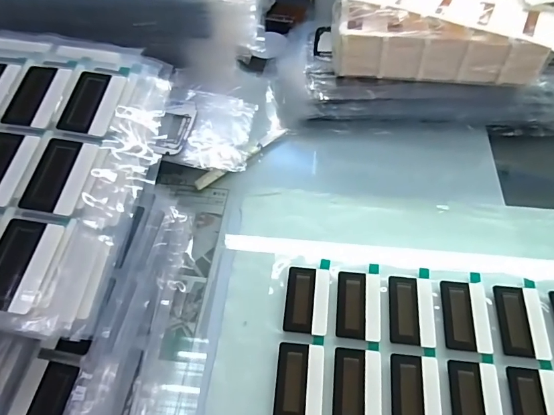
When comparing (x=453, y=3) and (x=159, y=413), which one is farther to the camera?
(x=453, y=3)

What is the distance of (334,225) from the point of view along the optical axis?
369 mm

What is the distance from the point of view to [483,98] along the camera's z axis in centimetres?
39.5

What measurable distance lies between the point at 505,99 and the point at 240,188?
0.271 meters

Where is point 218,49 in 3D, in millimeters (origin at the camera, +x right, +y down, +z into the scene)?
(-61, -163, 416)

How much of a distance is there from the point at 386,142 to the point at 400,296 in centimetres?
17.2

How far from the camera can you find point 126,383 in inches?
11.16

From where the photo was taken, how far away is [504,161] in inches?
64.60

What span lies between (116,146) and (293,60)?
0.712ft

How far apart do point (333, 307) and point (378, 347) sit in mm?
44

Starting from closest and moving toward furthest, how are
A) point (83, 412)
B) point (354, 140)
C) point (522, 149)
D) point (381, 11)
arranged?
1. point (83, 412)
2. point (381, 11)
3. point (354, 140)
4. point (522, 149)

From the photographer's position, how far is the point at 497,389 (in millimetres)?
287

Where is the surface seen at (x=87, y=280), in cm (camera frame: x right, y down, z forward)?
(-11.5, 4.4, 24.5)

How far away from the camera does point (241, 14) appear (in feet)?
1.224

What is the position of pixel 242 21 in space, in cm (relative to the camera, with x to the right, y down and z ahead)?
(-3.2, -17.6, 38.3)

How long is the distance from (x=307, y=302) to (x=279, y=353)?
0.045m

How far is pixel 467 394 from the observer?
0.286 metres

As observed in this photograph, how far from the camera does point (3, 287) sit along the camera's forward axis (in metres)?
0.230

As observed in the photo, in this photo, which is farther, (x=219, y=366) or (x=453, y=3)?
(x=453, y=3)

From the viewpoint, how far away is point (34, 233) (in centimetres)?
24.2

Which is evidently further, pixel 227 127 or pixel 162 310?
pixel 227 127

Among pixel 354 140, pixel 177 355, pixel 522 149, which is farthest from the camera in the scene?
pixel 522 149

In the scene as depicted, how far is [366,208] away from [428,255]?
2.69 inches
